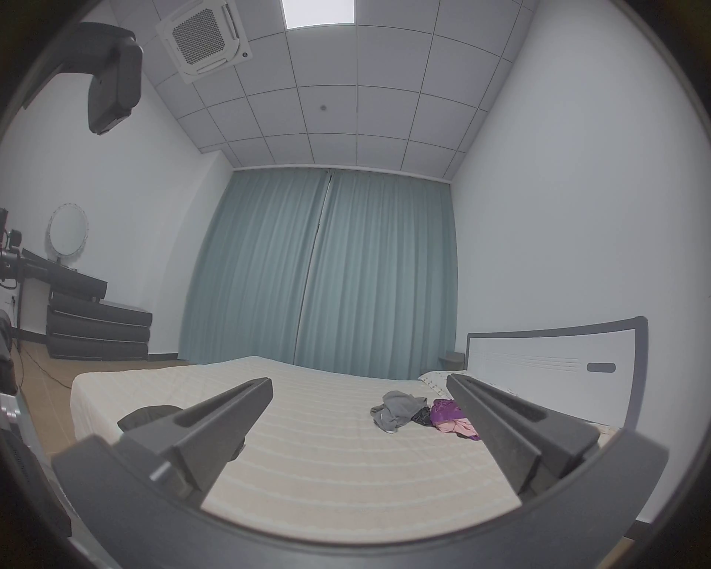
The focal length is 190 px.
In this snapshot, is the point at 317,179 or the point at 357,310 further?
the point at 317,179

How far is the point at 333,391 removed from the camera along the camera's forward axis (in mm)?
1059

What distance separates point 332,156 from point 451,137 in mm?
1511

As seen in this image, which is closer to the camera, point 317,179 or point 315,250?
point 315,250

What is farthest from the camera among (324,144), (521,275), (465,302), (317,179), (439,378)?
(317,179)

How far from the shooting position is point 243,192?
2399 mm

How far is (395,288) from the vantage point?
2048 millimetres

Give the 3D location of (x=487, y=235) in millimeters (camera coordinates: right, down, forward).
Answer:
(1201, -449, 1500)

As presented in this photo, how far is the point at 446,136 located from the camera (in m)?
1.727

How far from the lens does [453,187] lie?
2.289 m

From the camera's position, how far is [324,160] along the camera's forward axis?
235.0 cm

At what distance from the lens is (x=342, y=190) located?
93.04 inches

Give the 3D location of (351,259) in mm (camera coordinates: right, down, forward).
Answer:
(-42, -286, 2131)

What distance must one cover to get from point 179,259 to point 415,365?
119.81 inches

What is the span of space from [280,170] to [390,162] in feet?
5.218

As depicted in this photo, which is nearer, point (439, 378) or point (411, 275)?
point (439, 378)

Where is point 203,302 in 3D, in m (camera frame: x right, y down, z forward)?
(-1.908, 0.217, 2.028)

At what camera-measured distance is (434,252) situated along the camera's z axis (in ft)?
7.050

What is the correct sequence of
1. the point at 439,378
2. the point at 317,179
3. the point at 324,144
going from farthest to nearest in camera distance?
the point at 317,179, the point at 324,144, the point at 439,378

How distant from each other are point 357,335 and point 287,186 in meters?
2.156

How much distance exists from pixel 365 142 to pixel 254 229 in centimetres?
176.4

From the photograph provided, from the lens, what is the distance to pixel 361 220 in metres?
2.251

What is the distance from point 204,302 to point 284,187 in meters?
1.836
